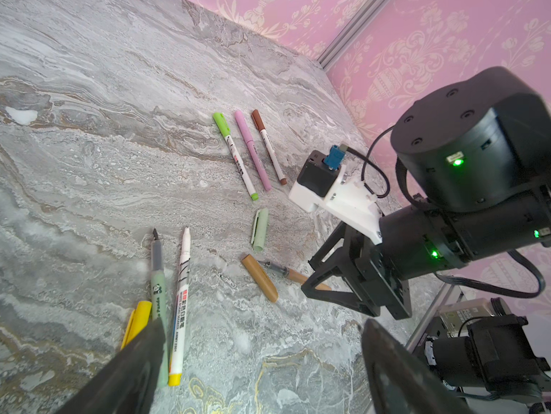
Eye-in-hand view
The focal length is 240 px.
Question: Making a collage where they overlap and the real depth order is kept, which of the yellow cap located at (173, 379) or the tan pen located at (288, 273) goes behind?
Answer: the tan pen

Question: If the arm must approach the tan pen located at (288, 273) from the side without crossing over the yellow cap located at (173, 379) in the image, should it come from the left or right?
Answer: right

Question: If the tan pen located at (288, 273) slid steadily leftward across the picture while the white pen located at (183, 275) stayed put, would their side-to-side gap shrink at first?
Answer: yes

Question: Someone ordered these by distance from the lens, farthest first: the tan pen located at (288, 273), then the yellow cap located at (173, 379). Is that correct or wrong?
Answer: correct

